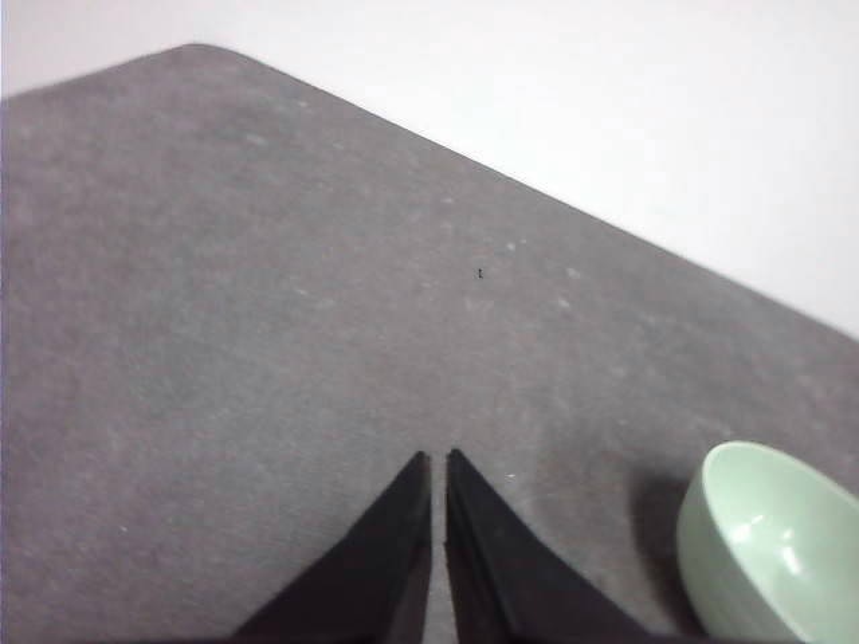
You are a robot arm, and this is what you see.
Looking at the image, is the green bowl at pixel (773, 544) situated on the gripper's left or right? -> Right.
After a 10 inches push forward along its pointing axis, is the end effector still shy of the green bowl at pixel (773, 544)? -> No.
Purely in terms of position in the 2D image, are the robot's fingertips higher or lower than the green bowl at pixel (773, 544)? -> Higher.
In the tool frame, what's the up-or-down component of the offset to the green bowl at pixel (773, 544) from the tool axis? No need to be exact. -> 6 inches down.
